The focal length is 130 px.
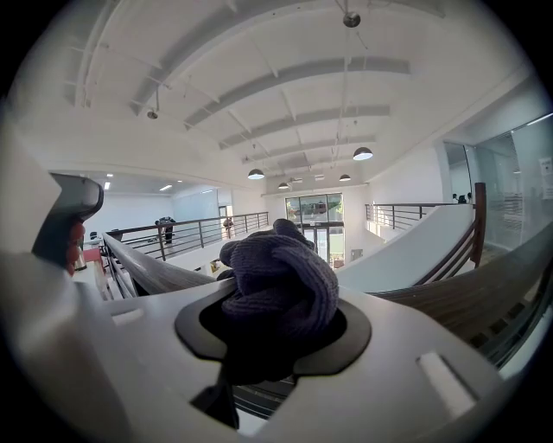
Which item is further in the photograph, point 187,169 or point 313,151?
point 313,151

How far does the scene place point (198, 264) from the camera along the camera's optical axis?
8.506 ft

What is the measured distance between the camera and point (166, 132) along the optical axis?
6.385ft

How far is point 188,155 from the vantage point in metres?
2.569

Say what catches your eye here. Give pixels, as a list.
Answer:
- cloth (281, 281)
- handrail (471, 303)

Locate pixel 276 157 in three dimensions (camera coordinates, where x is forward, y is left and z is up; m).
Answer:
(4.004, -0.021, 1.991)

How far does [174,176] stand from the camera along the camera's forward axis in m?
2.334

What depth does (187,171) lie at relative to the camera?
2.592 meters

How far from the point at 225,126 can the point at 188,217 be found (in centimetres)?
420.0

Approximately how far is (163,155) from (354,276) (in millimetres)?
3656

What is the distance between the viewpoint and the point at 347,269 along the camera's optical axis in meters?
1.131

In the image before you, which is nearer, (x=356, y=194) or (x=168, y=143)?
(x=168, y=143)

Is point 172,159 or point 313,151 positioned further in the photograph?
point 313,151

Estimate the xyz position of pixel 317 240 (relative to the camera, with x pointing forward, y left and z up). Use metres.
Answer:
(5.924, -1.970, -1.003)

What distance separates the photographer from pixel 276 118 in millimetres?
2530

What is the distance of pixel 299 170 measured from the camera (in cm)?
528.7

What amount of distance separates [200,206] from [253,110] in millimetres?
4128

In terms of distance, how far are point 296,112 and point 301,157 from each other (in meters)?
2.073
